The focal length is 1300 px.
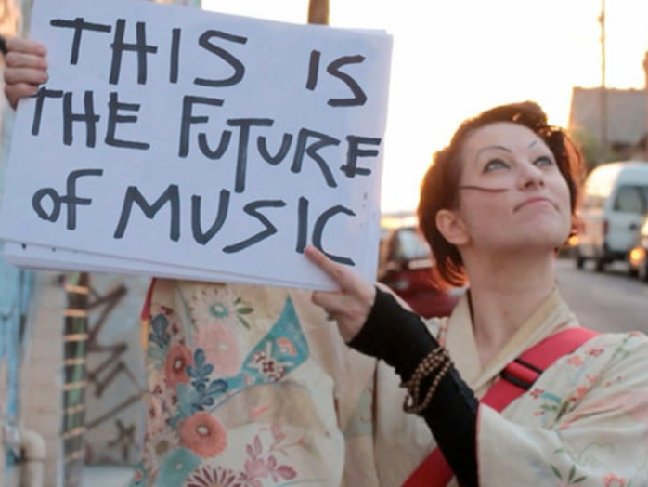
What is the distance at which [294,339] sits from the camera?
250 centimetres

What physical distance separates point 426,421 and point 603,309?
1741cm

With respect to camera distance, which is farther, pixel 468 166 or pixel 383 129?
pixel 468 166

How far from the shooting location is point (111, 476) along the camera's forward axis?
802cm

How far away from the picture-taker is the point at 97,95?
2.44 meters

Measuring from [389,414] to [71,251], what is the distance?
0.76 metres

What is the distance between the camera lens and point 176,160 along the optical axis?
2413mm

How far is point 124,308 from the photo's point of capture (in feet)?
27.3

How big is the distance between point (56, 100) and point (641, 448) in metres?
1.30

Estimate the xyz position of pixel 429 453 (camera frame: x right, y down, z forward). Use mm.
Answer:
(214, 425, 2632)

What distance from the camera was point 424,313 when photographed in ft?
41.1

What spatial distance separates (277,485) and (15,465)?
325 centimetres

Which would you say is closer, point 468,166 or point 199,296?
point 199,296

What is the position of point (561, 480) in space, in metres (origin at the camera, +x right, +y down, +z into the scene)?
(0.44, 0.44, 2.42)

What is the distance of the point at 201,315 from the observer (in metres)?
2.44

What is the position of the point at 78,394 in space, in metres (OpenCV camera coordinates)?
(-1.21, 0.74, 6.35)

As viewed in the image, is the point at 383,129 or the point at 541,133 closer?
the point at 383,129

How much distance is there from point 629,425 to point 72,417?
415cm

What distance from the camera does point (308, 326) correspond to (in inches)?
99.8

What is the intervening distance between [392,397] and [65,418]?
3.62 metres

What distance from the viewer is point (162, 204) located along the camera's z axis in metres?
2.39
